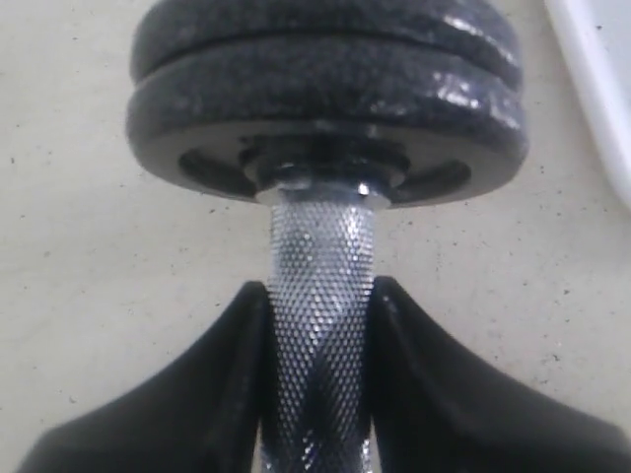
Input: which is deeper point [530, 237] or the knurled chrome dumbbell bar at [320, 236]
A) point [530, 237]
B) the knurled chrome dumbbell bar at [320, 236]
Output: A
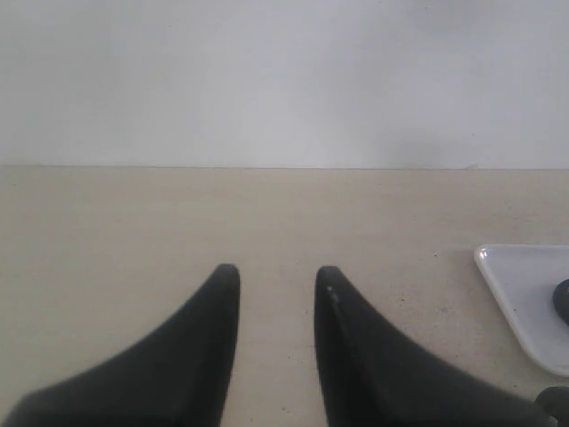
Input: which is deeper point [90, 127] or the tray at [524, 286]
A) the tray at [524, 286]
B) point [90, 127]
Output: B
